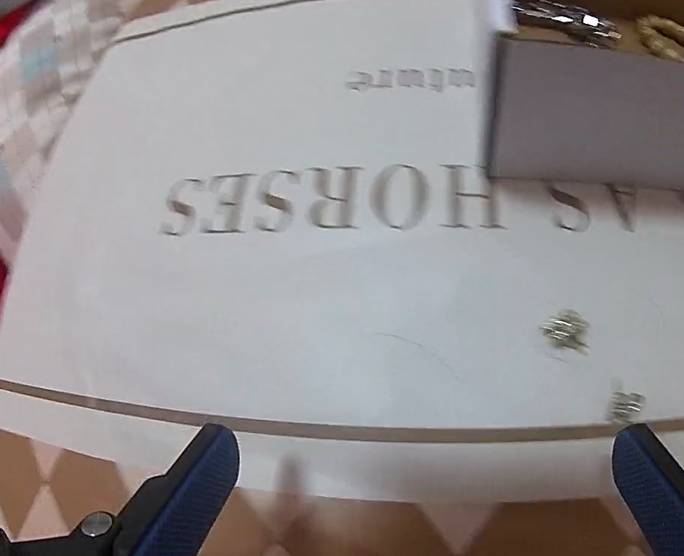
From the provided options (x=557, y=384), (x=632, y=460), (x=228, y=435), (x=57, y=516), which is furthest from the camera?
(x=57, y=516)

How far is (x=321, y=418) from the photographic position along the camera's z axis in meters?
0.15

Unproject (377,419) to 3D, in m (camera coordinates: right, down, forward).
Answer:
(0.011, 0.046, 0.145)

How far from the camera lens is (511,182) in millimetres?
165

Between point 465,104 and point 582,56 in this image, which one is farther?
point 465,104

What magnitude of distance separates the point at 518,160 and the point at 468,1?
0.12 meters

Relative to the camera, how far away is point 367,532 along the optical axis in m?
0.13

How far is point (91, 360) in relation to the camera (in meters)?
0.18

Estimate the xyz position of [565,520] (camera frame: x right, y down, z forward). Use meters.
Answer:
(0.069, 0.079, 0.119)

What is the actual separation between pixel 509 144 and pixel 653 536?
0.423 ft

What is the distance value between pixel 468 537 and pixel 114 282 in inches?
6.89

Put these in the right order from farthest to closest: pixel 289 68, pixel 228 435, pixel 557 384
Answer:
pixel 289 68 → pixel 557 384 → pixel 228 435

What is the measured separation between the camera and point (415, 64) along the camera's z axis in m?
0.20

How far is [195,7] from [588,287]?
11.32 inches

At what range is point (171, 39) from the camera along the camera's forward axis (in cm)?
24.9

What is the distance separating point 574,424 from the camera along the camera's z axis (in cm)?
13.0

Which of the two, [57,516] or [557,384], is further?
[57,516]

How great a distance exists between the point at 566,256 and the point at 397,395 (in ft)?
0.26

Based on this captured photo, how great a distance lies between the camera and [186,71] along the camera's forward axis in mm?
231

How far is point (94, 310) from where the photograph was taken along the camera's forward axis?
0.19m

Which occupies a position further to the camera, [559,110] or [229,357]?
[229,357]

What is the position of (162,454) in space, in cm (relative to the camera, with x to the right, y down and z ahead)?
(-7.1, 6.5, 15.7)

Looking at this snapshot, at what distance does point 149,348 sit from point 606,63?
188mm
